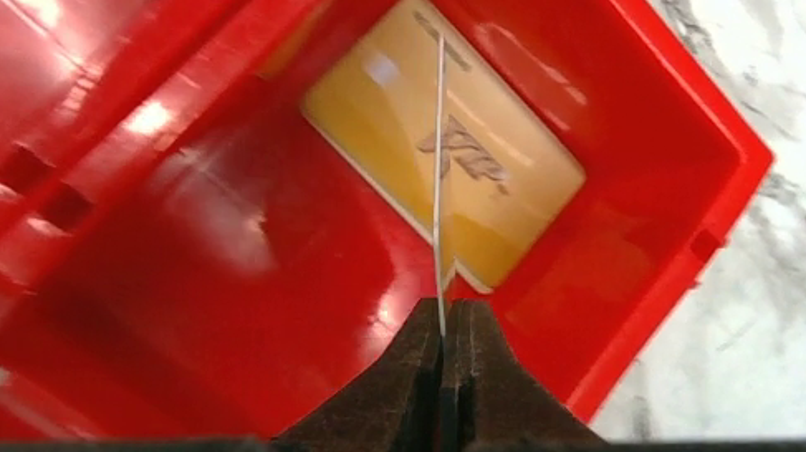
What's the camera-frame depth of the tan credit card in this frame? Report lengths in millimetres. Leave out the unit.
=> 240
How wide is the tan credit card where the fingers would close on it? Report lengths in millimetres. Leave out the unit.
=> 55
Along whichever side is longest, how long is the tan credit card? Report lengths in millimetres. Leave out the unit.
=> 85
